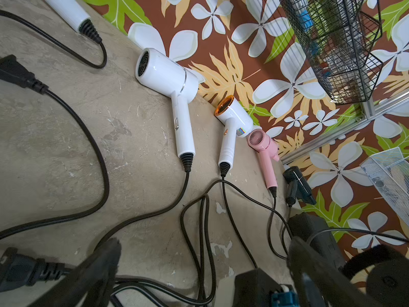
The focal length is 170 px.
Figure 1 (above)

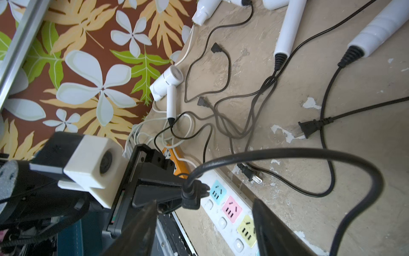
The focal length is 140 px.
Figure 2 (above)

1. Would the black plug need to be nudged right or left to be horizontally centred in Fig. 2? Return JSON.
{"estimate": "left"}
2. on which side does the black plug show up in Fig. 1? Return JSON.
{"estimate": "left"}
